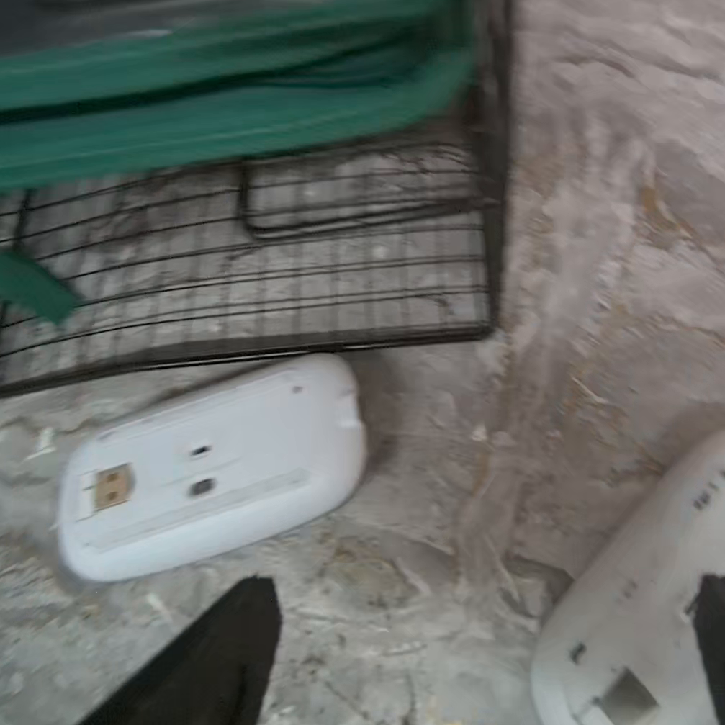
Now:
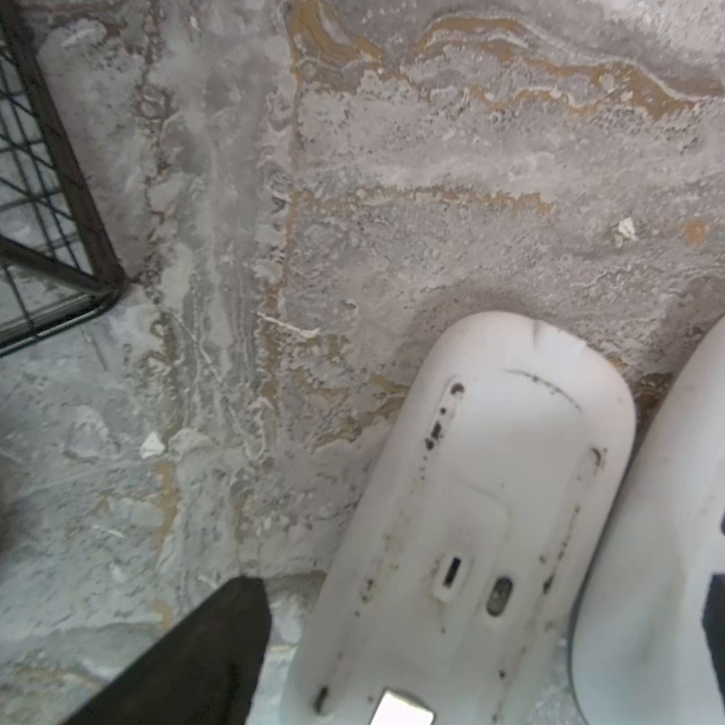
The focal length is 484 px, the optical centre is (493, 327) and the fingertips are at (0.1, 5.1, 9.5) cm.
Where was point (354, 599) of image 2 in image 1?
[617, 592]
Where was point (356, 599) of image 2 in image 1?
[618, 592]
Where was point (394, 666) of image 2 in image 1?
[636, 653]
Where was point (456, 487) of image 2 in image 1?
[710, 543]
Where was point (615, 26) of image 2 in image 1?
out of view
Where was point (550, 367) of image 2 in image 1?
out of view
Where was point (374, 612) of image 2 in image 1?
[631, 606]
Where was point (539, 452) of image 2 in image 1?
out of view
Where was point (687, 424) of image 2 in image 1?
out of view
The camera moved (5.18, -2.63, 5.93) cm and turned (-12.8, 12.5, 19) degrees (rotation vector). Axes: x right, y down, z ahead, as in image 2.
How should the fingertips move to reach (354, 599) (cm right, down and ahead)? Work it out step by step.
Match in image 1: (617, 592)
Lens distortion: small
With the camera's turn undone = (617, 592) rotated by (12.8, -12.5, -19) degrees = (558, 428)
Disparity in x = 558 − 354 = 204 px
Pixels from centre = 558 − 493 = 65 px
Depth = (focal length × move right − pixels from centre × move ahead) / disparity = (484 × 5.18 − 65 × 5.93) / 204 = (2507.12 − 385.45) / 204 = 2121.67 / 204 = 10.4 cm
Right of the camera ≈ -3.0 cm
Down from the camera ≈ 5.5 cm
From the fingertips = (right, down, depth) − fingertips = (-3.0, 5.5, 10.4) − (0.1, 5.1, 9.5) = (-3.1, 0.4, 0.9) cm
Is that point where the fingertips would close? maybe
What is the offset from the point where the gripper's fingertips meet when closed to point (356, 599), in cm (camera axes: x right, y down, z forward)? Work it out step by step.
Match in image 1: (618, 592)
Lens distortion: small
With the camera's turn undone = (618, 592) rotated by (12.8, -12.5, -19) degrees = (558, 427)
Disparity in x = 558 − 356 = 202 px
Pixels from centre = 558 − 493 = 65 px
Depth = (focal length × move right − pixels from centre × move ahead) / disparity = (484 × 5.18 − 65 × 5.93) / 202 = (2507.12 − 385.45) / 202 = 2121.67 / 202 = 10.5 cm
Right of the camera ≈ -3.0 cm
Down from the camera ≈ 5.5 cm
From the fingertips = (right, down, depth) − fingertips = (-3.0, 5.5, 10.5) − (0.1, 5.1, 9.5) = (-3.1, 0.4, 1.0) cm
Is that point where the fingertips would close? maybe
